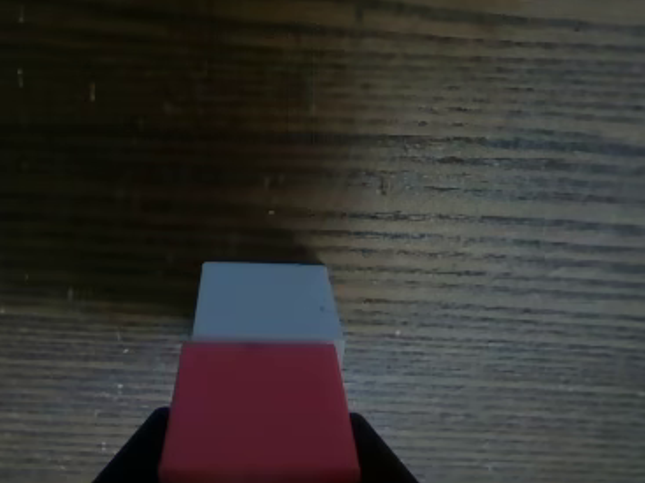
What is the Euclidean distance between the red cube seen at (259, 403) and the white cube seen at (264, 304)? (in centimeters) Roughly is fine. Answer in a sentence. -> The estimated distance from the white cube seen at (264, 304) to the red cube seen at (259, 403) is 3 centimeters.
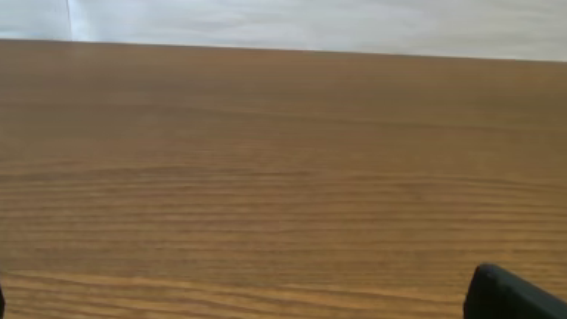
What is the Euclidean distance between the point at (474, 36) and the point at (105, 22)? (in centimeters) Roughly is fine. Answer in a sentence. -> The estimated distance from the point at (105, 22) to the point at (474, 36) is 48 centimeters.
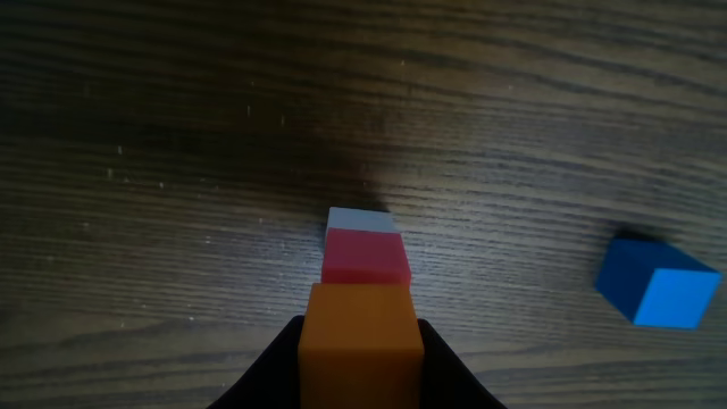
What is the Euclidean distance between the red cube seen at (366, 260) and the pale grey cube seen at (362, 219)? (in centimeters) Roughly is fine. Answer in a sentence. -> The estimated distance from the pale grey cube seen at (362, 219) to the red cube seen at (366, 260) is 4 centimeters.
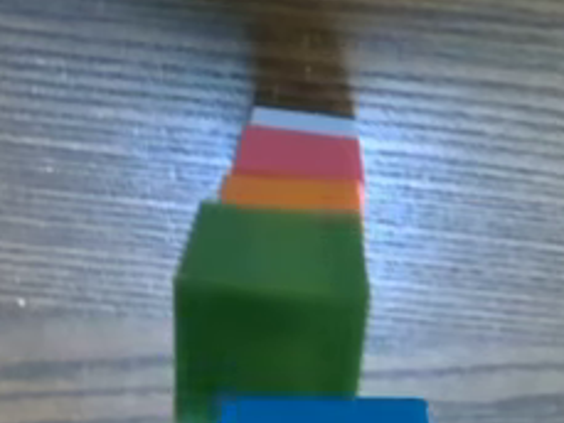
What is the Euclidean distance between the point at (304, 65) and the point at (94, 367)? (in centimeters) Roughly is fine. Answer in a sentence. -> The estimated distance from the point at (94, 367) to the point at (304, 65) is 11 centimeters.
